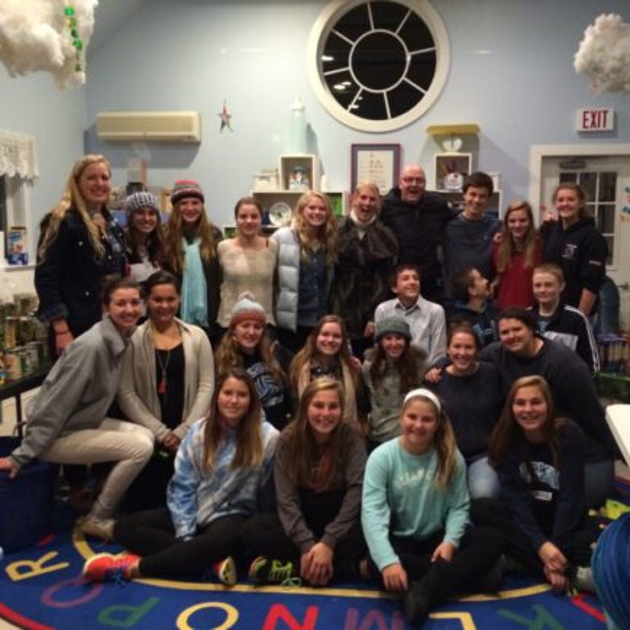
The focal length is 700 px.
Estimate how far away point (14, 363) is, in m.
3.057
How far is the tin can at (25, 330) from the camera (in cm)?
328.3
